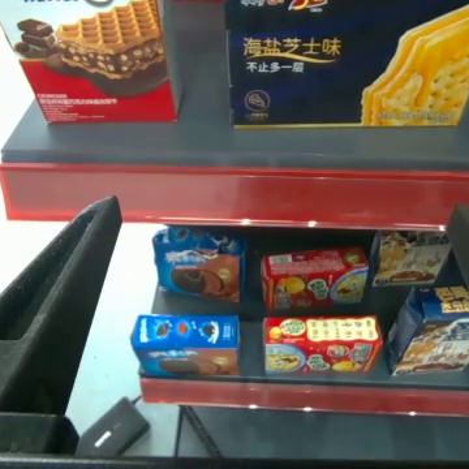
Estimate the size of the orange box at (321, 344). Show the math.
Real size ≈ 14.8 cm
Edges: (265, 345), (382, 343)
Size in pixels = sqrt((382 - 265)^2 + (345 - 343)^2) = 117 px
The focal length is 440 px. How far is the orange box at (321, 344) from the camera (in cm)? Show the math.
Distance from the camera = focal length * real size / size in pixels = 440 * 14.8 / 117 = 55.7 cm
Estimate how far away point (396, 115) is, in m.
0.296
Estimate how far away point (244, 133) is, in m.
0.299
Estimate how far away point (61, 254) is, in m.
0.102
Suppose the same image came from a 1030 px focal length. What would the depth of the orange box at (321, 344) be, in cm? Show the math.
Distance from the camera = focal length * real size / size in pixels = 1030 * 14.8 / 117 = 130.3 cm
